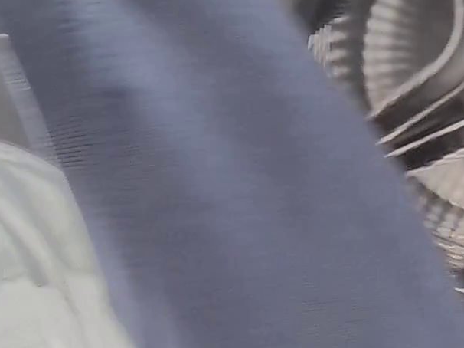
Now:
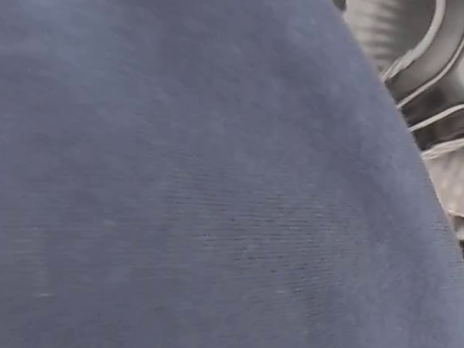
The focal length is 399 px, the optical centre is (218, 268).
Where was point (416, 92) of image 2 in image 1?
[439, 102]
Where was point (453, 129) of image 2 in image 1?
out of view
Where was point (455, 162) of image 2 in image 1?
out of view
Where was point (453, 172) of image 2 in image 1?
out of view
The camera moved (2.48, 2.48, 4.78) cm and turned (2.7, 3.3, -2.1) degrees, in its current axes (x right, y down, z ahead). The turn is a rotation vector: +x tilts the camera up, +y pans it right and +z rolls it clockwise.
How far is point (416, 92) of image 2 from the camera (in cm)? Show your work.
Same point in image 1: (439, 102)
Lens distortion: too large to triangulate
Estimated depth ≈ 39.5 cm
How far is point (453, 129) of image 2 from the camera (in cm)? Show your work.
Same point in image 1: out of view, so can't triangulate
Estimated depth ≈ 39.0 cm
